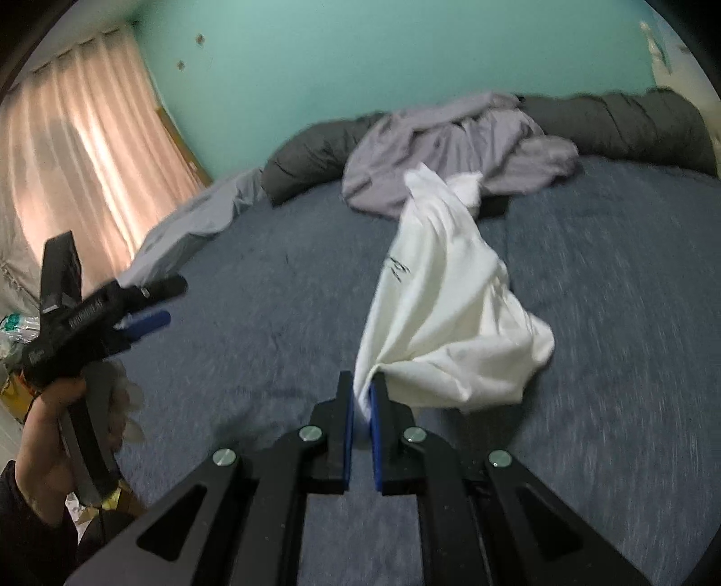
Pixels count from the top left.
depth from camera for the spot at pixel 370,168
Approximately 63.1 centimeters
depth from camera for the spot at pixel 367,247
Approximately 52.4 centimeters
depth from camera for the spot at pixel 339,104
Approximately 94.6 centimeters
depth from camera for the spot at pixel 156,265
Approximately 83.7 centimeters
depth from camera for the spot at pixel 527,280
Approximately 32.5 centimeters
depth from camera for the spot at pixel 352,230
Approximately 60.8 centimeters
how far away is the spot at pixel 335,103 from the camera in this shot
Approximately 94.8 centimeters
